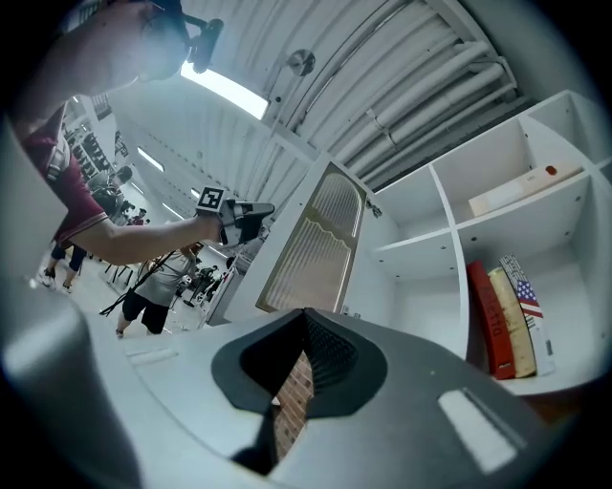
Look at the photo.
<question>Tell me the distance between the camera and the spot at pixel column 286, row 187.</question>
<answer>Judging by eye, the spot at pixel column 286, row 187 is 218.5 cm from the camera.</answer>
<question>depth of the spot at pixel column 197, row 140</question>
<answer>The camera sees the spot at pixel column 197, row 140 at a depth of 184.1 cm.</answer>
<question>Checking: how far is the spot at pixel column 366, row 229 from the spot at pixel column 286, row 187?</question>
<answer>The direct distance between the spot at pixel column 366, row 229 and the spot at pixel column 286, row 187 works out to 192.9 cm.</answer>
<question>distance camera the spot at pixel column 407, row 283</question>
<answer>The photo places the spot at pixel column 407, row 283 at a depth of 48.2 cm.</answer>
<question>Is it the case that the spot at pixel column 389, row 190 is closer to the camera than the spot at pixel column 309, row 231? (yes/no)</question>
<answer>no</answer>
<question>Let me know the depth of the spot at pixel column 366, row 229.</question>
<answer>The range from the camera to the spot at pixel column 366, row 229 is 51.1 cm.</answer>
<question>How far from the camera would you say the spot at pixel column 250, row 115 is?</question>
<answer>The range from the camera to the spot at pixel column 250, row 115 is 103.4 cm.</answer>
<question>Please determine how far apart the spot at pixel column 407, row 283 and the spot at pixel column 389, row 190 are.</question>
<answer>Going straight from the spot at pixel column 407, row 283 to the spot at pixel column 389, row 190 covers 39.4 cm.</answer>
